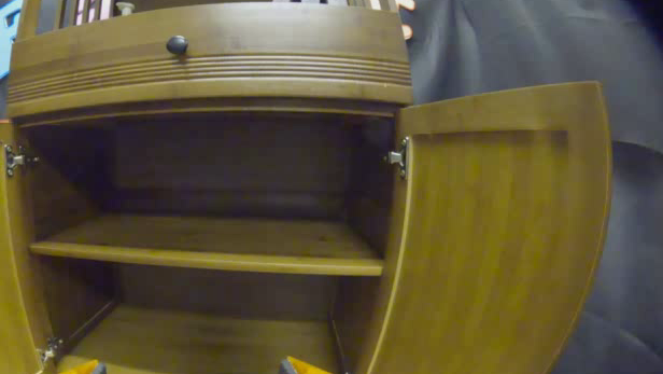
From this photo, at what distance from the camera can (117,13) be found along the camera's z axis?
65.3cm

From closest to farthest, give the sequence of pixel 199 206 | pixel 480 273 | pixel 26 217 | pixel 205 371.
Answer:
pixel 480 273
pixel 26 217
pixel 205 371
pixel 199 206

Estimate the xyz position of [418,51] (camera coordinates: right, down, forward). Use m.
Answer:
(0.321, -0.489, 1.030)

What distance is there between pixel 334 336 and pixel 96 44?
0.770 metres

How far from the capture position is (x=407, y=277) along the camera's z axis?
0.394 meters

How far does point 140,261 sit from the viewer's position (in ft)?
1.241

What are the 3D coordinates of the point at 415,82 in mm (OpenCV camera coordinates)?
(289, -363, 1025)

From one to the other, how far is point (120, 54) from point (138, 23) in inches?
2.26

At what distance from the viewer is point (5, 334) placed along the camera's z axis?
0.281 m

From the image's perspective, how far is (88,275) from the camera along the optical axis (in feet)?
1.809

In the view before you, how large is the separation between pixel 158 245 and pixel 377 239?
326mm

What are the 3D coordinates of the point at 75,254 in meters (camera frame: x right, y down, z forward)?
(-0.339, 0.100, 0.360)

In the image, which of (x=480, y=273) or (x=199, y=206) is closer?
(x=480, y=273)

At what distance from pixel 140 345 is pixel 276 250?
39.2 cm

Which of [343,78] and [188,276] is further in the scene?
[188,276]

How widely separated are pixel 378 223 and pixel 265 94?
263 mm

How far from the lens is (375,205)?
1.779ft

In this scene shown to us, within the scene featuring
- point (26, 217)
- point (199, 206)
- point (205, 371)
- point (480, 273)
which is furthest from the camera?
point (199, 206)

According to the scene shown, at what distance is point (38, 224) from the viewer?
38.3 cm

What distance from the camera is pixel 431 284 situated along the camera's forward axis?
34.3 cm

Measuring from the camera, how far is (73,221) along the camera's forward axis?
49.8 cm

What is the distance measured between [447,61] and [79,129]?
1.096 m

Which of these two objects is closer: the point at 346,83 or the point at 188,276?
the point at 346,83
